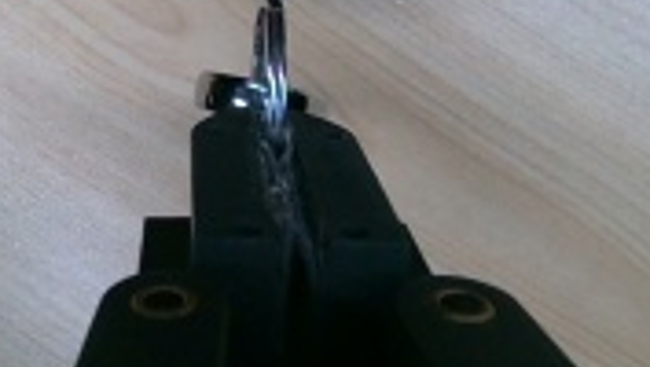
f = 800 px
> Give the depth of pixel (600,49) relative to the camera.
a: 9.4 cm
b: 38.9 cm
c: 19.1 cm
c
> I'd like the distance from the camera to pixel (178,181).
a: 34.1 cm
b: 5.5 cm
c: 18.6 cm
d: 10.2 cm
c
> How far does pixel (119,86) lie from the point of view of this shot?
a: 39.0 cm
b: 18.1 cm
b
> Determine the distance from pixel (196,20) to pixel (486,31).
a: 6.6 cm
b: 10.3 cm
a
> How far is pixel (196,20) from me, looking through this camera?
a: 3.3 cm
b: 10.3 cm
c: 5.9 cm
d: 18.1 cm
d
